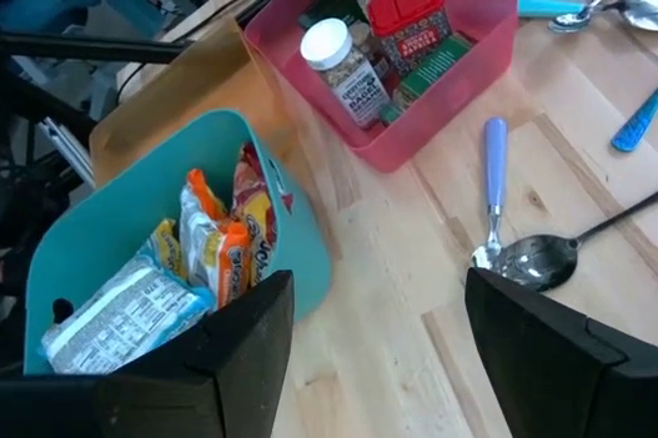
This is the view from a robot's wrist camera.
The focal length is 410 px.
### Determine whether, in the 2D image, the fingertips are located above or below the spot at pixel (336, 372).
Above

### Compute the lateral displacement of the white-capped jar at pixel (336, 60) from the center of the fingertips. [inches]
0.9 inches left

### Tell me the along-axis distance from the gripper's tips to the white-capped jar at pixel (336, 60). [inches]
Approx. 10.6 inches

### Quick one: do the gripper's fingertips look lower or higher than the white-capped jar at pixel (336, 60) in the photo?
Lower

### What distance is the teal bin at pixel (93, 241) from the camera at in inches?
Approx. 16.7 inches

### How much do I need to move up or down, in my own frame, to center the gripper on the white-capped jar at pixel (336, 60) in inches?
2.5 inches up

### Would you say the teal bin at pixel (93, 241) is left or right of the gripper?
Left

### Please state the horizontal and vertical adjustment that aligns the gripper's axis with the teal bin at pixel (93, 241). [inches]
11.0 inches left, then 4.4 inches down

